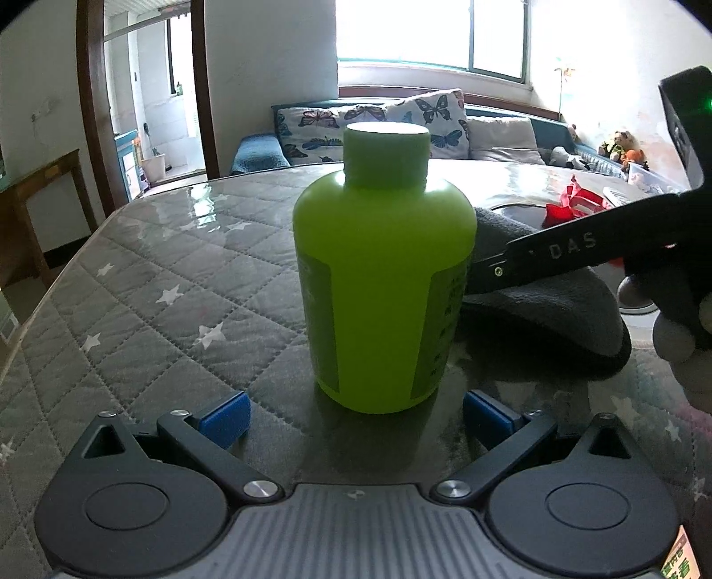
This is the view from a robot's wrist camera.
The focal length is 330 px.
**Question:** please estimate depth for the spot at x=538, y=148
Answer in a sentence.
**Answer:** In camera coordinates, the spot at x=538, y=148 has a depth of 2.065 meters.

**Question:** how far behind the green bottle at x=383, y=272, depth-wise, is the quilted table cover at x=156, y=285? Answer in a sentence.
**Answer:** Subtracting the depth of the green bottle at x=383, y=272 from that of the quilted table cover at x=156, y=285 gives 0.156 meters.

**Question:** For this image, is the camera closer to the spot at x=423, y=332 or not, when compared with the spot at x=424, y=35?
**Answer:** Yep.

**Question:** Need the farther of the spot at x=410, y=317 and the spot at x=471, y=121 from the camera. Answer in a sentence.
**Answer:** Of the spot at x=410, y=317 and the spot at x=471, y=121, the more remote from the camera is the spot at x=471, y=121.

